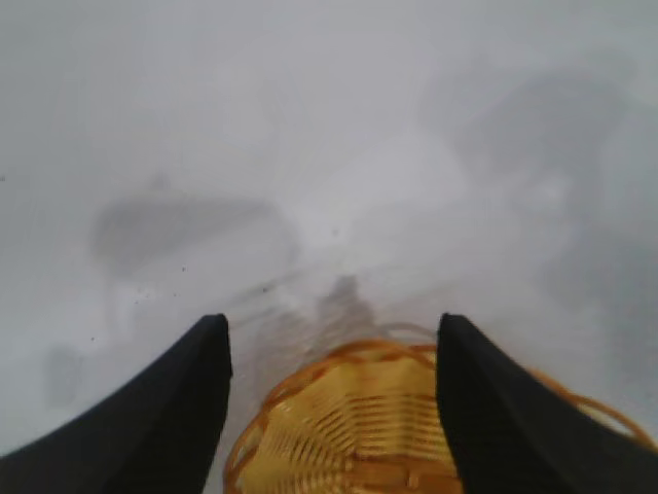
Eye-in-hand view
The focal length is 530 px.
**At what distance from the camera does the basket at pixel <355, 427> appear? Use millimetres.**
Maybe 203 mm.

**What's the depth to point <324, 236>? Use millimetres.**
Roughly 246 mm.

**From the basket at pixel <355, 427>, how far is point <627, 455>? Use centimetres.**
About 14.4 cm.

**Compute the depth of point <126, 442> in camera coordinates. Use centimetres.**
I'd say 7.2 cm.

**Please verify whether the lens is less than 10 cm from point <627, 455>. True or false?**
True

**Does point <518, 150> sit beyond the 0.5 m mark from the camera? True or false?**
False

